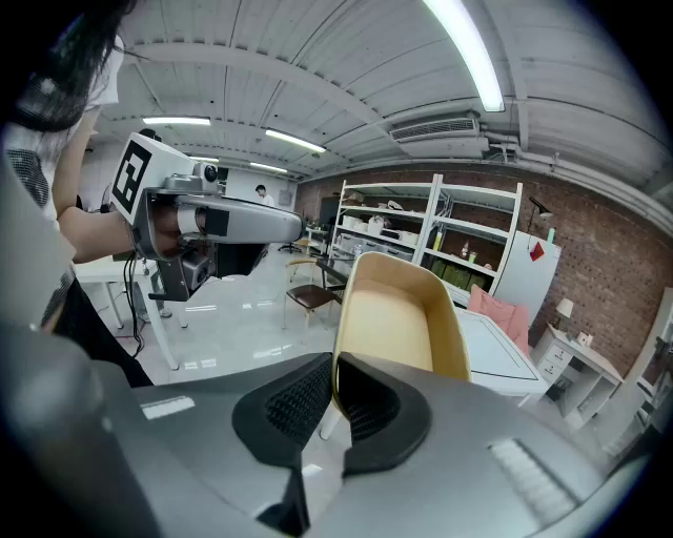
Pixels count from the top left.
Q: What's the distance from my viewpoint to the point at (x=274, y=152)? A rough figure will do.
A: 418 centimetres
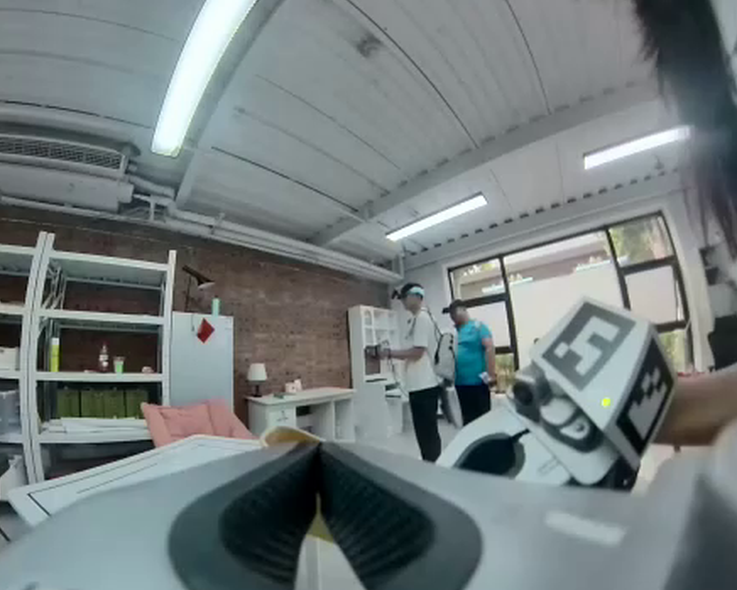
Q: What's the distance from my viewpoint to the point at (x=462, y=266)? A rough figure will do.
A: 471 centimetres
